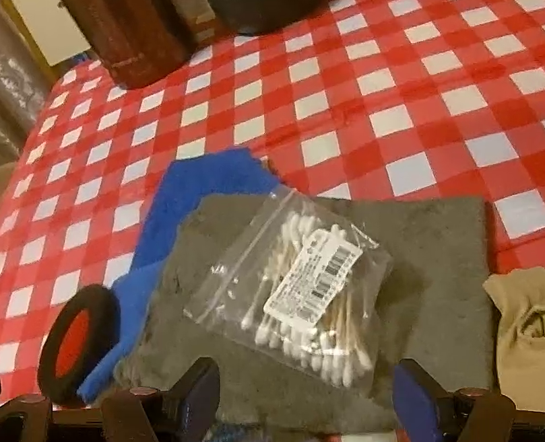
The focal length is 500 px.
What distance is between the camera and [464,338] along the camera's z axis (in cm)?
21.2

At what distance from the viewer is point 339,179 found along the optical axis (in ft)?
1.074

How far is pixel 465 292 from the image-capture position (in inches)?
8.93

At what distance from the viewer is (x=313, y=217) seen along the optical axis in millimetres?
261

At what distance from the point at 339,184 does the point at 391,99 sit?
0.279 feet

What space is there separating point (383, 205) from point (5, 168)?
1.926 m

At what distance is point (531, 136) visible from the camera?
282mm

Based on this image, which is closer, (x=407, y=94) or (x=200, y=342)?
(x=200, y=342)

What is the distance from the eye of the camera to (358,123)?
35.4cm

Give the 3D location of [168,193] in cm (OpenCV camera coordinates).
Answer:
(-7.3, -2.0, 34.6)

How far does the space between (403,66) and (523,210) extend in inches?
6.81

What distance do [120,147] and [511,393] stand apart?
1.329 ft

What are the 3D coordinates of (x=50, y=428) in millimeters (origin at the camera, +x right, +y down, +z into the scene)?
(-41, 37, 79)

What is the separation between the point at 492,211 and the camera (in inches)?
10.30

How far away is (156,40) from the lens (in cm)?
51.2

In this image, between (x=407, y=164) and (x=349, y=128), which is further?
(x=349, y=128)

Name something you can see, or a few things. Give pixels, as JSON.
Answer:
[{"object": "blue cloth", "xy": [199, 194]}]

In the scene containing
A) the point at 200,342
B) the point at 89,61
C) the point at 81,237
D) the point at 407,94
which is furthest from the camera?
the point at 89,61
